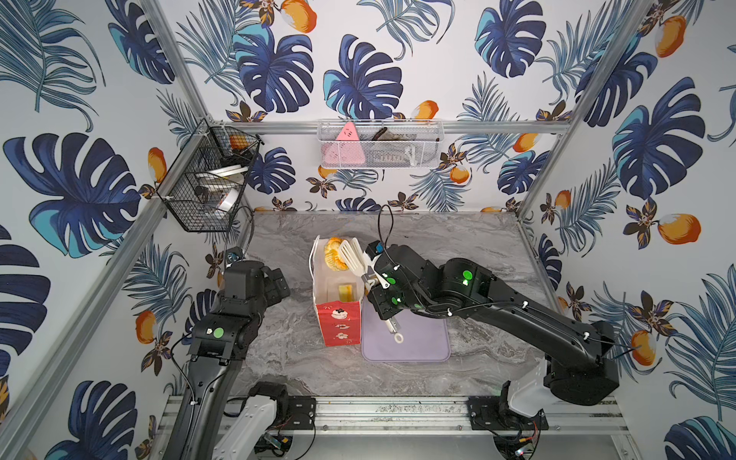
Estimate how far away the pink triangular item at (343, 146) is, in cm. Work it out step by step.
Actual size ≈ 11.9 cm
Opposite edges: (343, 126), (343, 165)
Size in pixels = 165 - 126 = 39 px
Focal length ≈ 290 px
Distance = focal length * actual size / size in pixels = 290 * 11.9 / 39 = 88.5 cm
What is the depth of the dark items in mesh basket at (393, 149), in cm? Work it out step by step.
Actual size ≈ 11.1 cm
Opposite edges: (393, 133), (393, 165)
Size in pixels = 165 - 133 = 32 px
Distance = focal length * actual size / size in pixels = 290 * 11.1 / 32 = 100.6 cm
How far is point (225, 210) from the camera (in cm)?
75.5
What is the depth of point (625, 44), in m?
0.76
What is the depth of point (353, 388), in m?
0.81
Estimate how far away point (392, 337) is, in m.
0.61
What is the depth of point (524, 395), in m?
0.58
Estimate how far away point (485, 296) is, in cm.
41.1
